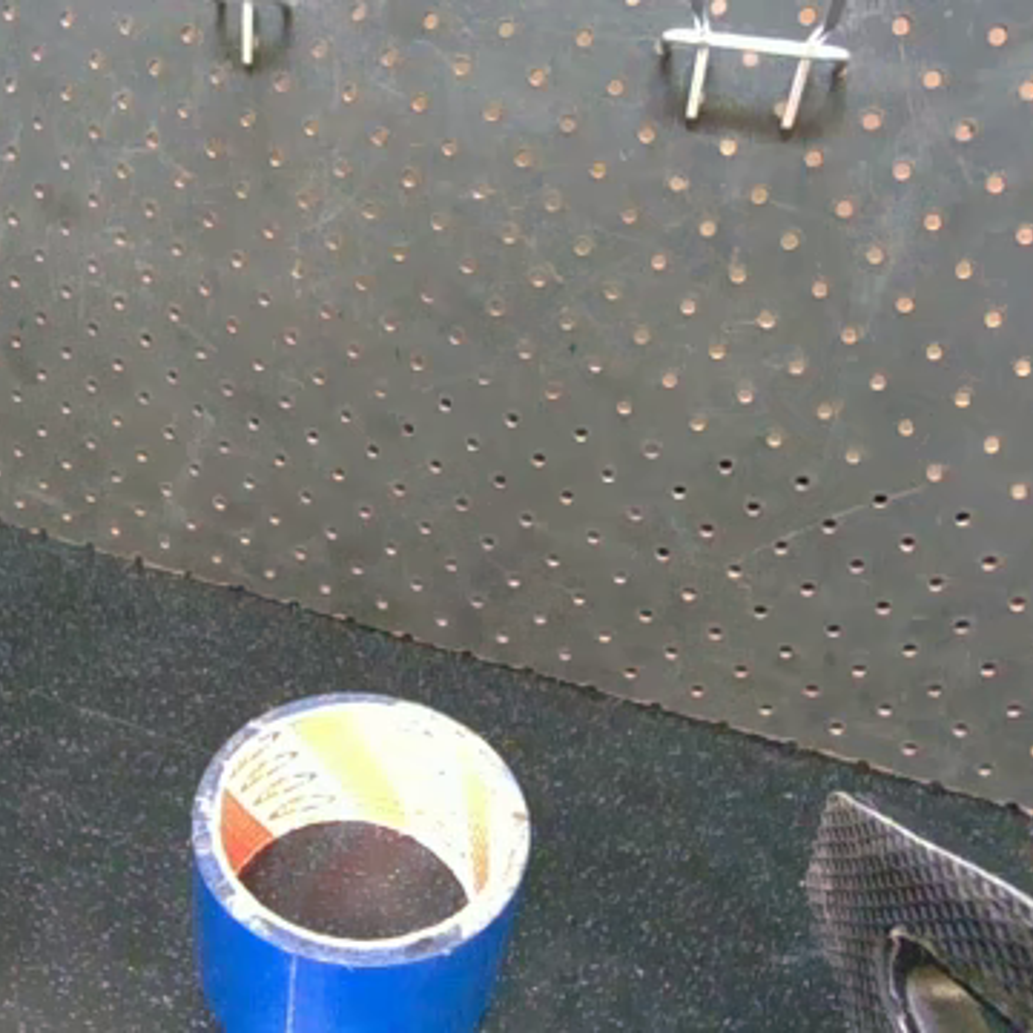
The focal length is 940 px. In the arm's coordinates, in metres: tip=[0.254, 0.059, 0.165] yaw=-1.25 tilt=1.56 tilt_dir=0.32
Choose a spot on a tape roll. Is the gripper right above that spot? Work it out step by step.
Tape roll: at (362, 856)
Going straight down, the gripper lands: below the image
Error right in the image ≈ 0.008 m
Error up in the image ≈ 0.138 m
Image right, in the arm's axes = (cos(yaw), sin(yaw)) = (cos(-1.25), sin(-1.25)) = (0.315, -0.949)
Image up, in the arm's axes = (-sin(yaw), cos(yaw)) = (0.949, 0.315)
Move = error right * image right + error up * image up = 0.008 * (0.315, -0.949) + 0.138 * (0.949, 0.315) = (0.133, 0.036) m
New position = tip + move = (0.254, 0.059) + (0.133, 0.036) = (0.387, 0.095) m
Distance to move = sqrt(0.133^2 + 0.036^2) = 0.138 m
Lined up (within 0.02 m)? 0.138 >= 0.02, so no
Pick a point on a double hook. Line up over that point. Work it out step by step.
Double hook: at (741, 44)
Going straight down, the gripper lands: below the image
Error right in the image ≈ 0.096 m
Error up in the image ≈ 0.248 m
Image right, in the arm's axes = (cos(yaw), sin(yaw)) = (cos(-1.25), sin(-1.25)) = (0.315, -0.949)
Image up, in the arm's axes = (-sin(yaw), cos(yaw)) = (0.949, 0.315)
Move = error right * image right + error up * image up = 0.096 * (0.315, -0.949) + 0.248 * (0.949, 0.315) = (0.266, -0.013) m
New position = tip + move = (0.254, 0.059) + (0.266, -0.013) = (0.520, 0.046) m
Distance to move = sqrt(0.266^2 + (-0.013)^2) = 0.266 m
Already lined up (within 0.02 m)? 0.266 >= 0.02, so no
